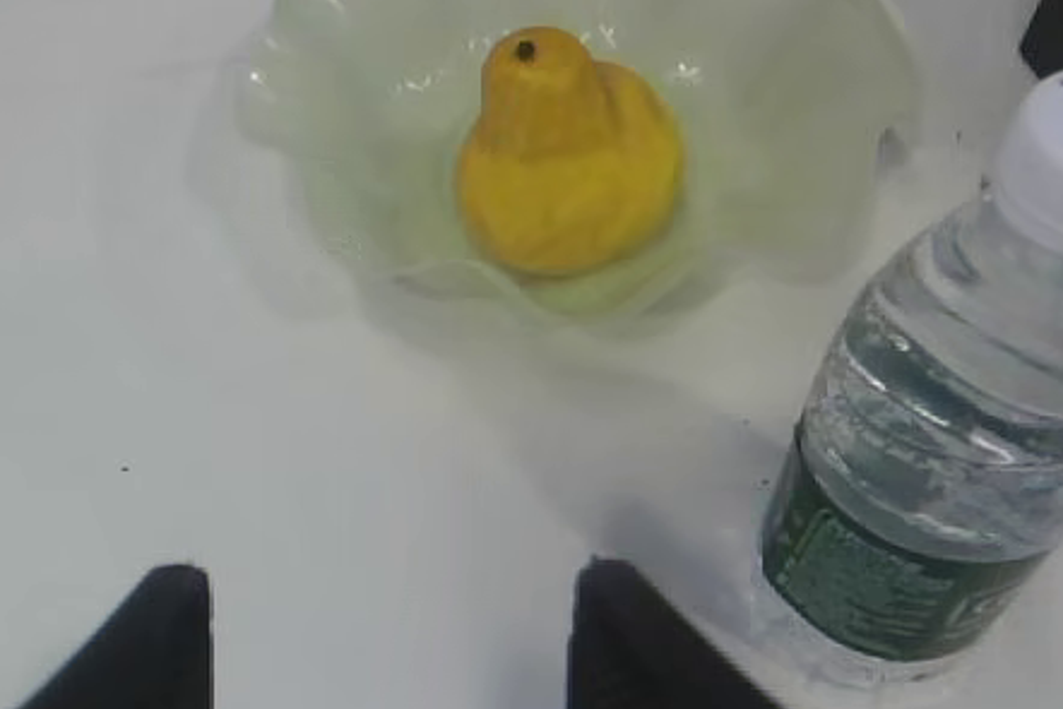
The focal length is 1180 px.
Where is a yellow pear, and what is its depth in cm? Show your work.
Pixel: (568, 157)
Endpoints: (540, 278), (602, 63)
Size in pixels = √((602 - 540)² + (278 - 63)²) = 224 px
Actual size ≈ 7.1 cm
Depth = focal length · actual size / size in pixels = 1180 · 7.1 / 224 = 37.4 cm
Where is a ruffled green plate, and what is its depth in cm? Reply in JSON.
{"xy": [316, 18], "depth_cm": 43.5}
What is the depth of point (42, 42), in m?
0.510
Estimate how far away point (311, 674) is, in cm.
33.4
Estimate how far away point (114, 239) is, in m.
0.438
